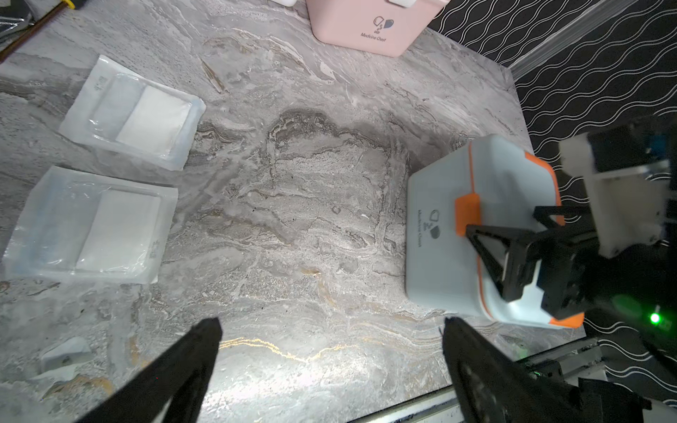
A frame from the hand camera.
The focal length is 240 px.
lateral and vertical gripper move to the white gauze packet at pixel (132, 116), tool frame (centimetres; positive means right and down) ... -22.2, -4.7
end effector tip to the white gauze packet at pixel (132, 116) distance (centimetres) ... 30.9
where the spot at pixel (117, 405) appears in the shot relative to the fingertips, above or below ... below
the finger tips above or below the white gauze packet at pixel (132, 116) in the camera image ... below
